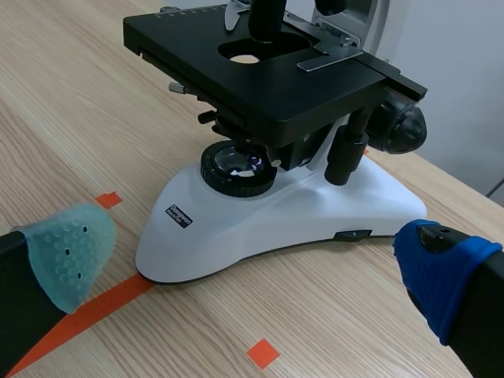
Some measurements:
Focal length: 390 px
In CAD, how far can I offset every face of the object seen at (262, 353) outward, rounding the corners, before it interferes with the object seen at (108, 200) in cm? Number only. 19.7
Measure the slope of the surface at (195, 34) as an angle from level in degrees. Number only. 1
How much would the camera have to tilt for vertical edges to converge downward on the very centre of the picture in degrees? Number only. 50
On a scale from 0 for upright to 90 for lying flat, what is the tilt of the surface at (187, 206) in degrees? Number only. 65
